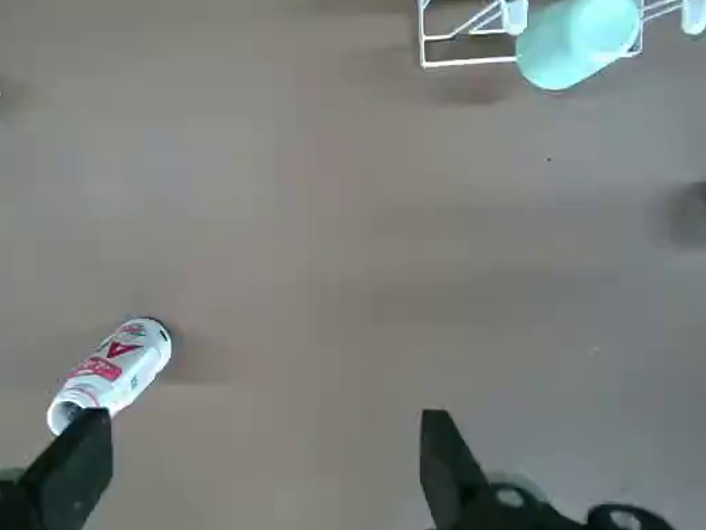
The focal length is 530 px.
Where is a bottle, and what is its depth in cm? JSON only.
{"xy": [130, 357], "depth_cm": 50.3}
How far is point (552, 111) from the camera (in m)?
0.566
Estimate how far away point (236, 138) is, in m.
0.581
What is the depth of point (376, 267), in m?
0.593
